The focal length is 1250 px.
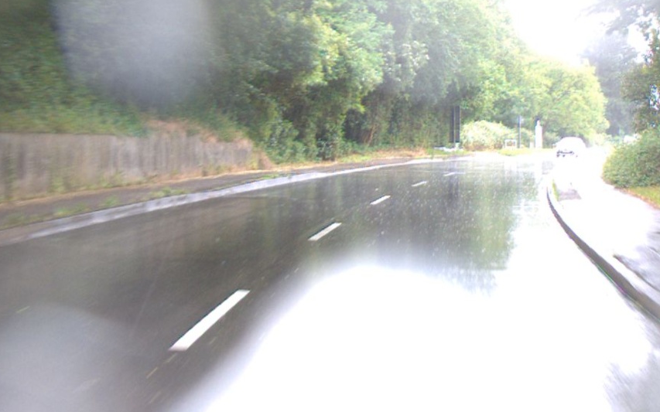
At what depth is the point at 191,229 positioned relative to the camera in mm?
34051

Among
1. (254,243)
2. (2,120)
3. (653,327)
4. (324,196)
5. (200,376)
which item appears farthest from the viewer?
(324,196)

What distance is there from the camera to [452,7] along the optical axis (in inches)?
2524

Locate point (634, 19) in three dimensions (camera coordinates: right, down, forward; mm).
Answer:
(3988, -2325, 16049)

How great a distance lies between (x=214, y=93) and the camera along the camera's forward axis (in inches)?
1566

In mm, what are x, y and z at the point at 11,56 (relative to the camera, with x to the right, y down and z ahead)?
(-5543, -2492, 22040)

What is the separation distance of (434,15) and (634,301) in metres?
50.1

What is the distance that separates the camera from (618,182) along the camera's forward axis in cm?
3132

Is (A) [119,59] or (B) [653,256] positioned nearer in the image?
(B) [653,256]

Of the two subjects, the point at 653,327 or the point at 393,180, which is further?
the point at 393,180

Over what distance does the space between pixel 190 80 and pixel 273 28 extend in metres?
5.21

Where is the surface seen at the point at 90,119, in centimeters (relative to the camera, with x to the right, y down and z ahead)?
(-503, -175, 2663)

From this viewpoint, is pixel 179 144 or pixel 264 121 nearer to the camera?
pixel 179 144

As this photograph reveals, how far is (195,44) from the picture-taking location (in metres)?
29.6

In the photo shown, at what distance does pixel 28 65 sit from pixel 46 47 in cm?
149

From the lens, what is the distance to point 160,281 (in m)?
33.4

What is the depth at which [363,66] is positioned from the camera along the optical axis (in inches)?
2035

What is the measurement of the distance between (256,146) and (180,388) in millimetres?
33662

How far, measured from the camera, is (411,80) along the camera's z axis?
62.1 meters

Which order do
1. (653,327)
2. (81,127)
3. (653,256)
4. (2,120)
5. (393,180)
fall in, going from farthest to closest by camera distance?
1. (393,180)
2. (81,127)
3. (2,120)
4. (653,256)
5. (653,327)

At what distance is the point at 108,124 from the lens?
2781 cm

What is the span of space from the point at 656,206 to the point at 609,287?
1064 centimetres

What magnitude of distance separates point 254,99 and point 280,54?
102 inches
